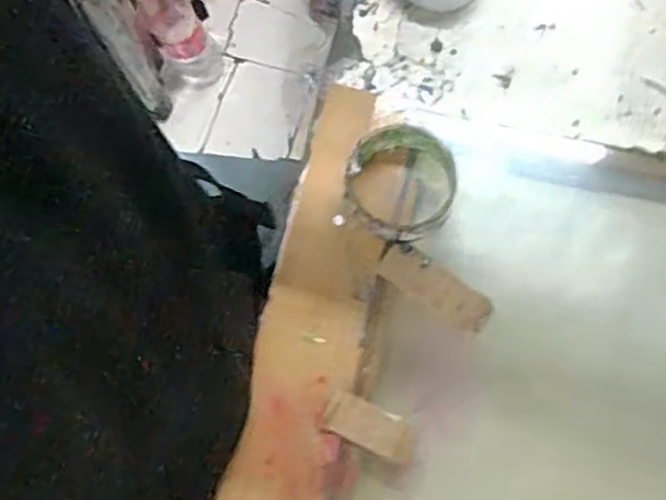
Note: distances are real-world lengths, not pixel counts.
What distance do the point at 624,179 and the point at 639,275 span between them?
8.2 centimetres

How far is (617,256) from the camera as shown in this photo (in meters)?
0.583

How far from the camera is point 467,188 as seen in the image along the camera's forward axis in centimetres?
58.3

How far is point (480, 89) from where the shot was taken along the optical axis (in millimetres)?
576

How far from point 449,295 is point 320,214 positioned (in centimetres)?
12.0

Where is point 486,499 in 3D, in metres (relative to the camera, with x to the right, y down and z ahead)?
(0.120, 0.189, 0.560)

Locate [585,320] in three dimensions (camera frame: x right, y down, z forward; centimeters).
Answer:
(21.0, 5.8, 58.3)

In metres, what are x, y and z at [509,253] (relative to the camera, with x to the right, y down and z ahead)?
(0.148, 0.002, 0.586)

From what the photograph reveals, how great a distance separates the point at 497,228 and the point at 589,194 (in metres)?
0.082

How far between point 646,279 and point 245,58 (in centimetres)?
103.6

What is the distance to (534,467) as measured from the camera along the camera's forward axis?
56.6 centimetres

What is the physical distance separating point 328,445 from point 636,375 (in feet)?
0.838

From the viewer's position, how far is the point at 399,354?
0.553 metres

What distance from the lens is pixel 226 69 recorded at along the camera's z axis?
142.0cm

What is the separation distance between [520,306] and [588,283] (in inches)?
2.43

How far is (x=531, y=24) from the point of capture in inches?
22.67

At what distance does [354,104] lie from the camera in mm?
581

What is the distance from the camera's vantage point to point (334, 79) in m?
0.587
